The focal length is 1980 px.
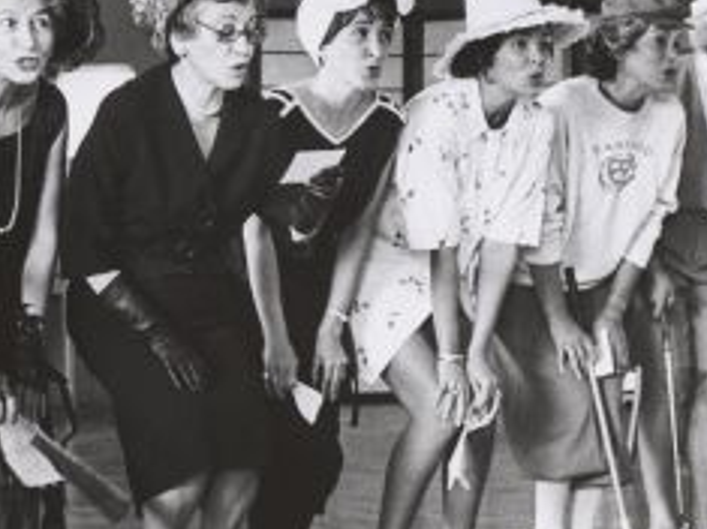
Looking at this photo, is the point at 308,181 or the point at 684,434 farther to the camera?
the point at 684,434

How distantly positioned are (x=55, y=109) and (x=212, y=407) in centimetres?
69

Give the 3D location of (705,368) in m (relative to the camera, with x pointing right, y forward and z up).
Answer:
(0.91, 5.30, -0.27)

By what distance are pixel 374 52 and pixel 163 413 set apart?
3.12 feet

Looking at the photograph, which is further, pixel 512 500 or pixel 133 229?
pixel 512 500

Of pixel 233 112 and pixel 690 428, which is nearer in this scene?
pixel 233 112

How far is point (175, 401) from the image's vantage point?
4.01 meters

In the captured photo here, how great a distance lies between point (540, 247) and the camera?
4.73 meters

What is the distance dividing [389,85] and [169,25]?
24.0 feet

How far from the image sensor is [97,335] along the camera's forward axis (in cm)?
405

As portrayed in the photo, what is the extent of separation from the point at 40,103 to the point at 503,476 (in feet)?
12.4

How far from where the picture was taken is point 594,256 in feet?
16.3

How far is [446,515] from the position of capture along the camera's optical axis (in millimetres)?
4883

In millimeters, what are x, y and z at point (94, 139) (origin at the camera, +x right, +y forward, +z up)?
(-530, 4044, 257)

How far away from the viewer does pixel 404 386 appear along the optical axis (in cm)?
459

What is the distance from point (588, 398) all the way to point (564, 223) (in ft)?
1.38

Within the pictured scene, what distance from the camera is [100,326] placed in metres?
4.05

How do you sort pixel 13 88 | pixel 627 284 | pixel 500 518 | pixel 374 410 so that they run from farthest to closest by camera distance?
1. pixel 374 410
2. pixel 500 518
3. pixel 627 284
4. pixel 13 88

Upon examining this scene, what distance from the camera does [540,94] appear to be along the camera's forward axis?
5029mm

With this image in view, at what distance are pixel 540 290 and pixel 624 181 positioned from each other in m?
0.38

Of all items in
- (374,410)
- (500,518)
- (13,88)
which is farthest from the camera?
(374,410)

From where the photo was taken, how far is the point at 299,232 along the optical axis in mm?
4345

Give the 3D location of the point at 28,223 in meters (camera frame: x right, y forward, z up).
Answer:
(-0.66, 4.00, 0.08)
